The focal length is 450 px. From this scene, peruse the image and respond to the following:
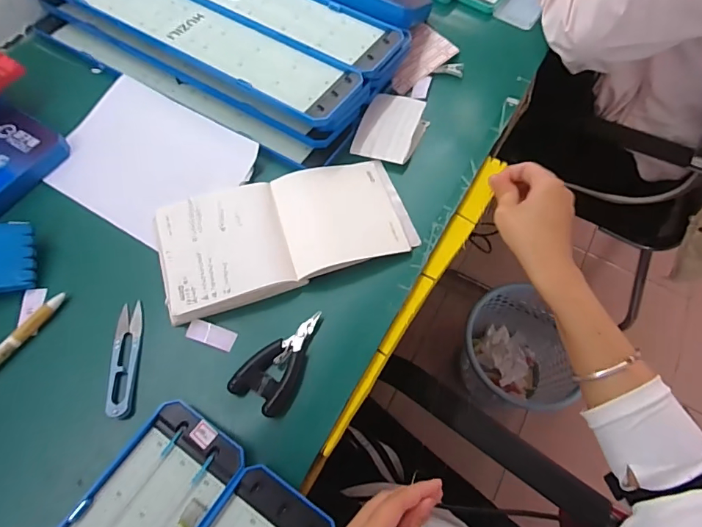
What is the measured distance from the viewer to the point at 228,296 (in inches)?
16.39

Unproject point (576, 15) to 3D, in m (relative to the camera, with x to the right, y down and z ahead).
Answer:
(0.264, -0.290, 0.522)

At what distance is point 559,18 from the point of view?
54.1 centimetres

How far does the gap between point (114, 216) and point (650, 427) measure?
0.535m

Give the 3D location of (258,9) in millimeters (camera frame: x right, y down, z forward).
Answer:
(-112, -309, 556)

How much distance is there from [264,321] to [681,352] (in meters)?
1.225

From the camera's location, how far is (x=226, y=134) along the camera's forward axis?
1.691 ft

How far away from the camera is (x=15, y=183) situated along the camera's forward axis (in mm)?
494

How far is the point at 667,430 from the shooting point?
362 mm

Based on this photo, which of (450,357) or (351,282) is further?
(450,357)

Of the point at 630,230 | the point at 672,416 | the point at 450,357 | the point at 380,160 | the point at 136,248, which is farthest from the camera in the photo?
the point at 450,357

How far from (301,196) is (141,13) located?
30.8 cm

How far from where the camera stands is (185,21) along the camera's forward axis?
54.2 cm

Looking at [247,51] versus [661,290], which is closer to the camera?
[247,51]

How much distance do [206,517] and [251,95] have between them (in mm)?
402

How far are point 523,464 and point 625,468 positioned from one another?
134 millimetres

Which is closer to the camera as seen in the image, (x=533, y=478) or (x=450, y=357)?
(x=533, y=478)

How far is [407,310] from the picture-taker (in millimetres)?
420

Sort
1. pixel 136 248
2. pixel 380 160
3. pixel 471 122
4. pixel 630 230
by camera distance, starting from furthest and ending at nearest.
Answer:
pixel 630 230 → pixel 471 122 → pixel 380 160 → pixel 136 248

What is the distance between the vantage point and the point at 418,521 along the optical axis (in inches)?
12.99

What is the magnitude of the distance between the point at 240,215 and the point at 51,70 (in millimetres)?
347

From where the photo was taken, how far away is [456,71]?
0.569 metres

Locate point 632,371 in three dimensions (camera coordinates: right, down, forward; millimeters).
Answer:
(234, 89, 368)
